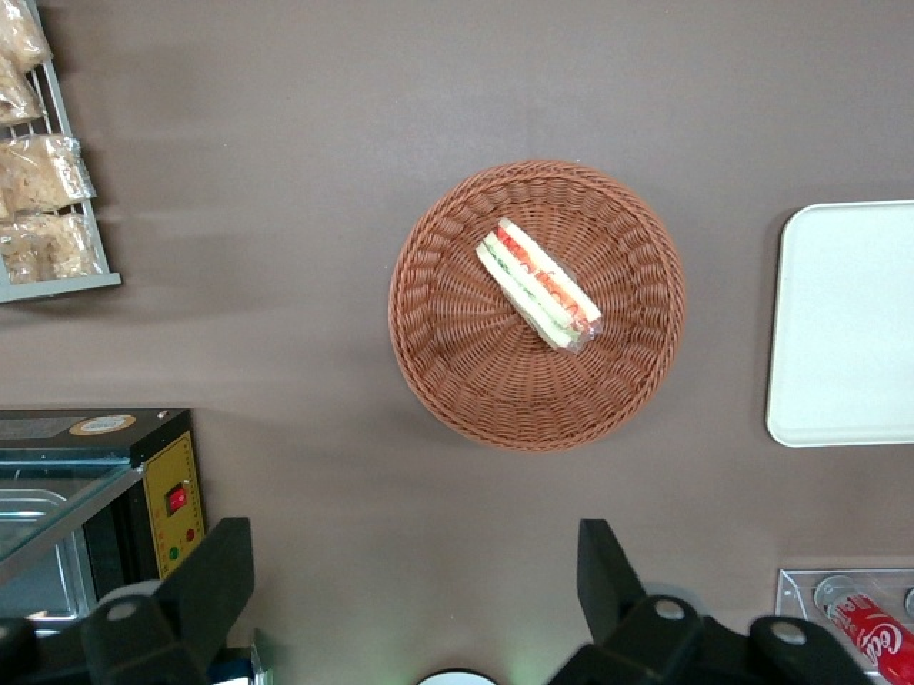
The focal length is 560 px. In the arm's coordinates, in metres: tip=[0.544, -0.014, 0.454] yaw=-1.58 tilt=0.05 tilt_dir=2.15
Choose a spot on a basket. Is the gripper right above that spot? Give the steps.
Basket: pixel (444, 344)
Going straight down, the gripper lands at: (465, 318)
Gap right in the image ≈ -0.023 m
Gap up in the image ≈ -0.028 m
Image right, in the arm's axes = (cos(yaw), sin(yaw)) = (cos(-1.58), sin(-1.58)) = (-0.009, -1.000)
Image up, in the arm's axes = (-sin(yaw), cos(yaw)) = (1.000, -0.009)
Move = gap right × image right + gap up × image up = -0.023 × (-0.009, -1.000) + (-0.028) × (1.000, -0.009) = (-0.028, 0.023) m
Goal = tip + move = (0.544, -0.014) + (-0.028, 0.023) = (0.516, 0.009) m
Distance to move = √((-0.028)² + 0.023²) = 0.036 m
Lined up (within 0.02 m)? 0.036 ≥ 0.02, so no
